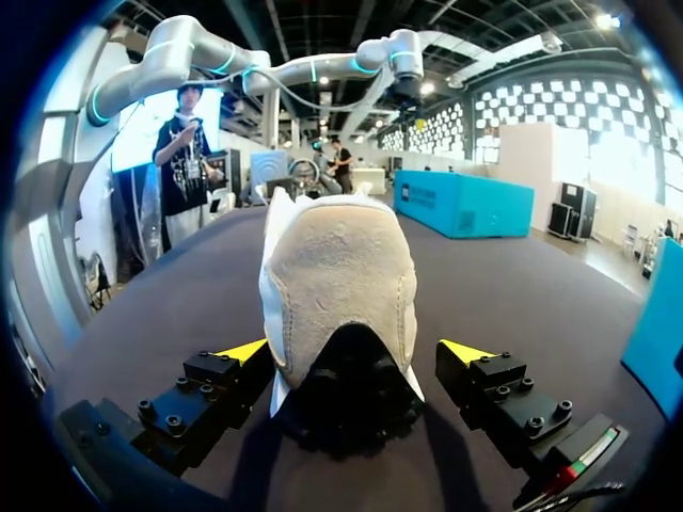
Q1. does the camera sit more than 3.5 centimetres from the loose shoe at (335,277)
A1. yep

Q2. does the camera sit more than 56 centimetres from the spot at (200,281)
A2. nope

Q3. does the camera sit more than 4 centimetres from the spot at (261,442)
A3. yep

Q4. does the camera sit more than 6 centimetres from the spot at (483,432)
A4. yep

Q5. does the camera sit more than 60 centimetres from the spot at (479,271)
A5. nope

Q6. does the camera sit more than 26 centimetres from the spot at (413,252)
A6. yep

